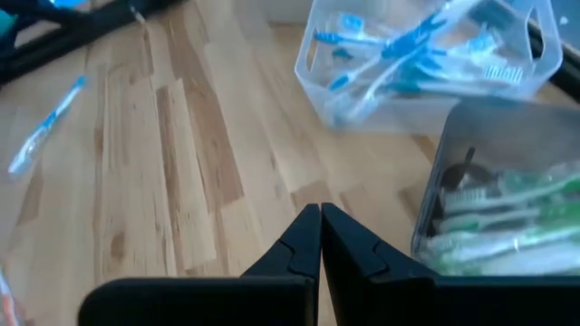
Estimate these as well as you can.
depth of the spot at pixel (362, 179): 28 cm
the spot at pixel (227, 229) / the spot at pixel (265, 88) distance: 18 cm
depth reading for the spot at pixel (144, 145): 38 cm
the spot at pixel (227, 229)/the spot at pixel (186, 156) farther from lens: the spot at pixel (186, 156)
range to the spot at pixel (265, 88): 38 cm
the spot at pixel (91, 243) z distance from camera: 33 cm
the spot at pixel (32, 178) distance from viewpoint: 41 cm
